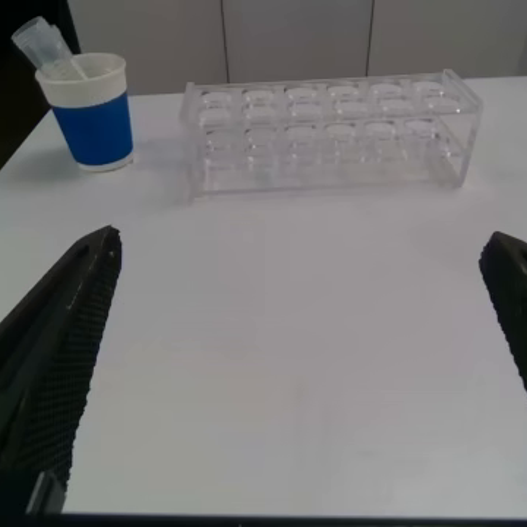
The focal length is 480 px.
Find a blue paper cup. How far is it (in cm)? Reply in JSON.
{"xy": [87, 101], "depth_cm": 40.7}
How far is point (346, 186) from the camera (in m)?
0.42
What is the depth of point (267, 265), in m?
0.34
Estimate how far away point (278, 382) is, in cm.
26.6
